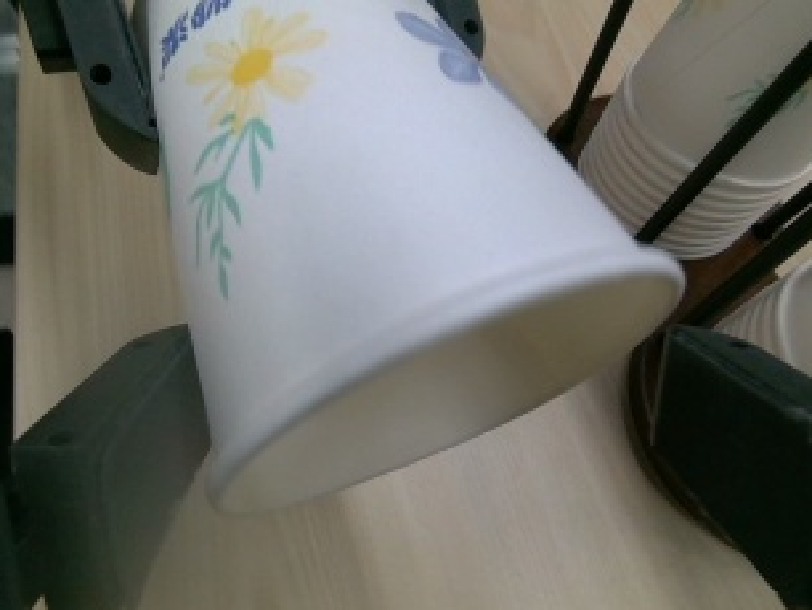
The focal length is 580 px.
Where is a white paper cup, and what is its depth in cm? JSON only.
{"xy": [417, 279], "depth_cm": 5.5}
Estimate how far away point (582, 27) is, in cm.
30.5
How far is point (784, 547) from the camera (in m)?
0.069
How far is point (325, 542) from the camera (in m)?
0.184
